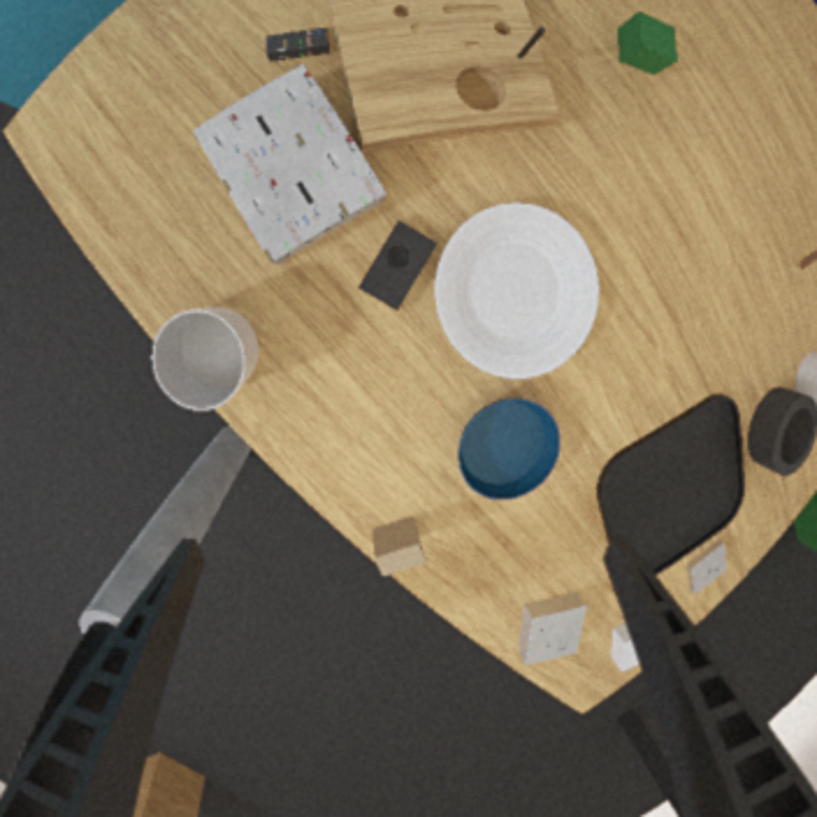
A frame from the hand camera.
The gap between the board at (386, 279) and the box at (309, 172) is 0.021 m.
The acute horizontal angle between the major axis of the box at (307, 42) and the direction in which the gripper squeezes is 6°.
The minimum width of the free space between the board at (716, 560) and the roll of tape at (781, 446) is 0.114 m.
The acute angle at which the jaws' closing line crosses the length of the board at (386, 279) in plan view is 59°.
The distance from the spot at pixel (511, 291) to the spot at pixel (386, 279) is 0.109 m.
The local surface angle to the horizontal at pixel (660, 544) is 0°.
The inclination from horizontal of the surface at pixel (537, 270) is 1°.
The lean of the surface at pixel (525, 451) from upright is 89°.
